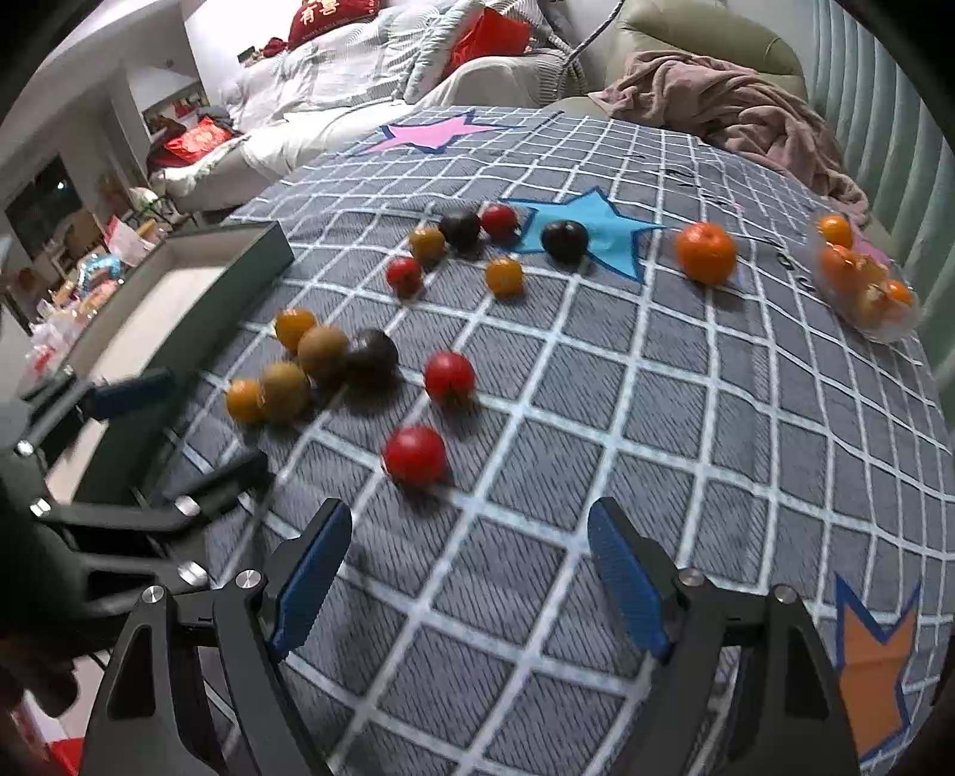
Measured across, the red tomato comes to 2 cm.
